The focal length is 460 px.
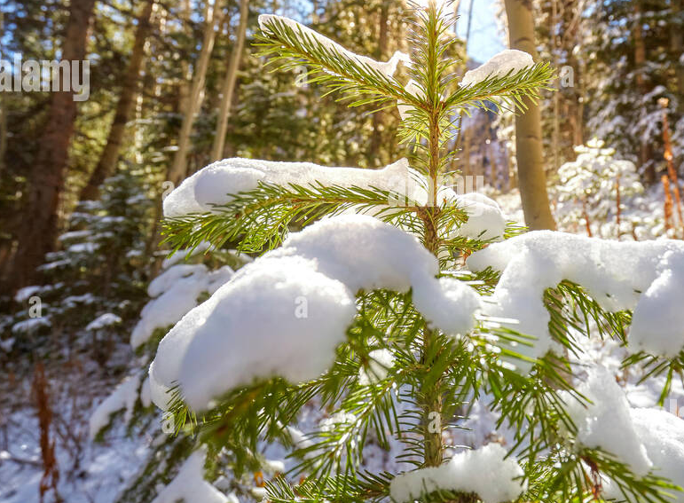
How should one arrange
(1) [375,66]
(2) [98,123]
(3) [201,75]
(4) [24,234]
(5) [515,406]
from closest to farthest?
(5) [515,406]
(1) [375,66]
(3) [201,75]
(4) [24,234]
(2) [98,123]

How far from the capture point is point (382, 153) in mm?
7408

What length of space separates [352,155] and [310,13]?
3023 millimetres

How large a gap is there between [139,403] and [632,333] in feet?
9.07

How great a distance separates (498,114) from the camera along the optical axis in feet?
3.08

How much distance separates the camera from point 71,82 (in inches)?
304

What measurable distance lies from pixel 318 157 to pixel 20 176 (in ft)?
19.8

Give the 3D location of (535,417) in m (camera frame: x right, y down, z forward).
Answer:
(0.27, 0.23, 0.59)

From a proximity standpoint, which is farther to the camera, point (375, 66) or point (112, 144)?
point (112, 144)

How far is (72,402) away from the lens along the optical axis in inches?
224

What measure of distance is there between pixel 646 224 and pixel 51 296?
7601 mm

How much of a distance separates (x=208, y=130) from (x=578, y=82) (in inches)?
262

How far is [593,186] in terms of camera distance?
155 inches

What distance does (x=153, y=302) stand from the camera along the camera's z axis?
276cm

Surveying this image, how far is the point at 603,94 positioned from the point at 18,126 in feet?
36.4

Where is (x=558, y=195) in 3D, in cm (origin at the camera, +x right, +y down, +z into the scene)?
(267, -69, 514)

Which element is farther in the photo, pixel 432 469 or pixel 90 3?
pixel 90 3

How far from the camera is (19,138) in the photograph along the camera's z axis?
980 centimetres

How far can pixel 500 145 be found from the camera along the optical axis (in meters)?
10.3

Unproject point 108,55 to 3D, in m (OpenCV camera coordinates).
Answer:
(-4.24, -3.76, 9.66)

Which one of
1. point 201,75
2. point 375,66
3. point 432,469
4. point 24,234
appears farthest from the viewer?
point 24,234

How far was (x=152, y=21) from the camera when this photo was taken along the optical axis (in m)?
9.15
